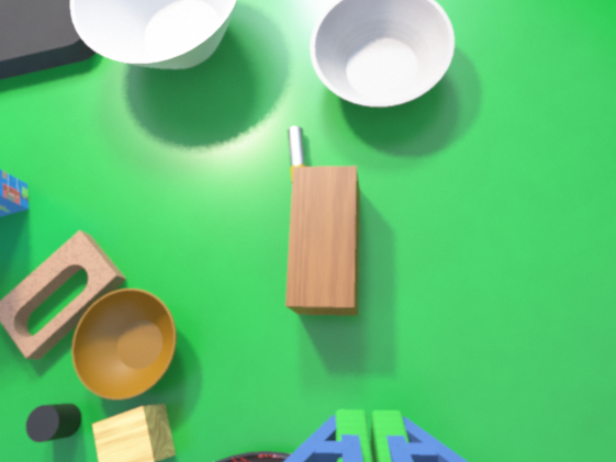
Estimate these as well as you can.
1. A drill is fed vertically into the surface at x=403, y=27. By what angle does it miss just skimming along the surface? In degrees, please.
around 36°
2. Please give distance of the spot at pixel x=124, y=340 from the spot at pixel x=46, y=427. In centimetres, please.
around 7.9 cm
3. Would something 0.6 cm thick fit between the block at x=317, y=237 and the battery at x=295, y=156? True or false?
false
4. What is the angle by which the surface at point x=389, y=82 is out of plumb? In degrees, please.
around 90°
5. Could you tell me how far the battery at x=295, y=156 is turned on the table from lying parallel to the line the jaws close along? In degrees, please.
around 83°
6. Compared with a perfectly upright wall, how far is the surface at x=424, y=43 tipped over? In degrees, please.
around 35°
